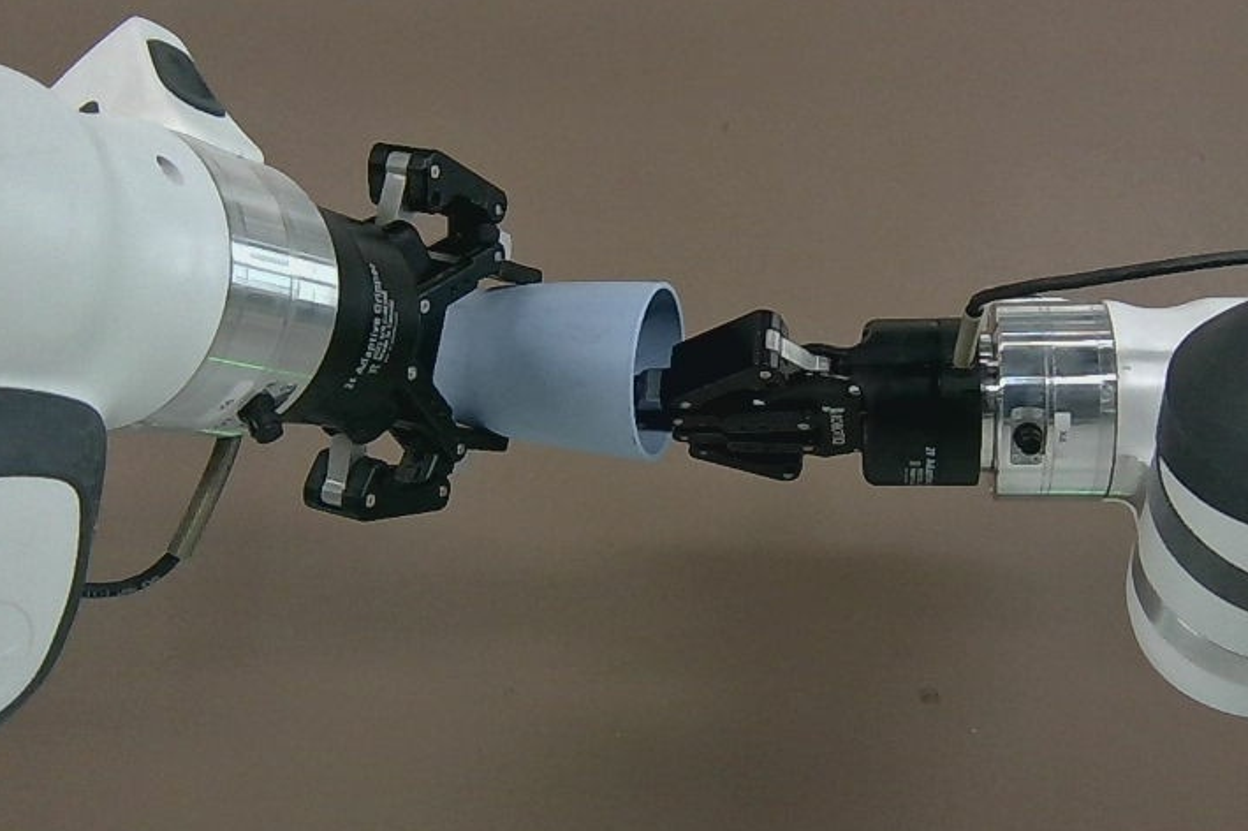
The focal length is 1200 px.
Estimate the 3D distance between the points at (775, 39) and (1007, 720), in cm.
51.7
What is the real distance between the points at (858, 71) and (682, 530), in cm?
35.8
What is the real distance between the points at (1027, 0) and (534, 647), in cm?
58.9
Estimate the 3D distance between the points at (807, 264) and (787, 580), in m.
0.23
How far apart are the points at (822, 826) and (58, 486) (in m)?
0.65
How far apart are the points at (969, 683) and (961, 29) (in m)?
0.47
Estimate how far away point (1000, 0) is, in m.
0.88
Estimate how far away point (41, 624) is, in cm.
29.3
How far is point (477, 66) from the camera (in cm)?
87.9
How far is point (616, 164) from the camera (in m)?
0.87
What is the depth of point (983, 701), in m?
0.84
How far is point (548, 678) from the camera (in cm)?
84.0
